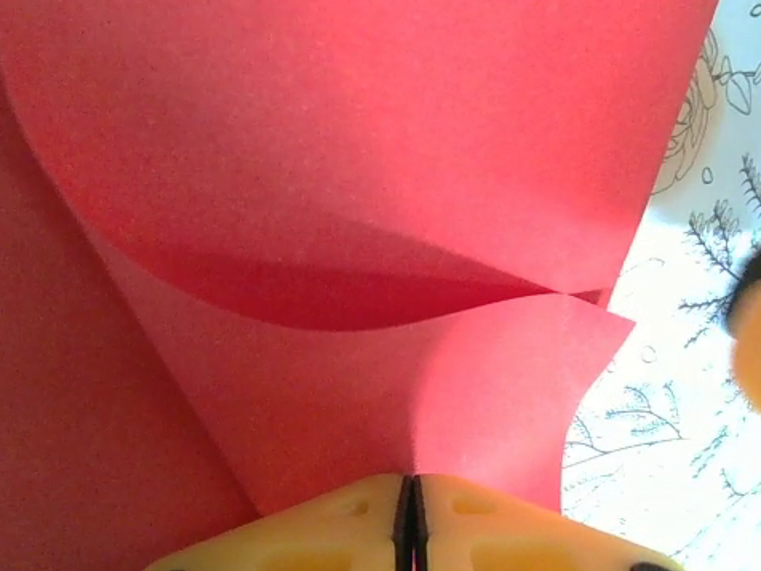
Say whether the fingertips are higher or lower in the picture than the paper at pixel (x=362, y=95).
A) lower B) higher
A
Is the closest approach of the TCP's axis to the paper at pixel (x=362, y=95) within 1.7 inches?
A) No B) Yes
A
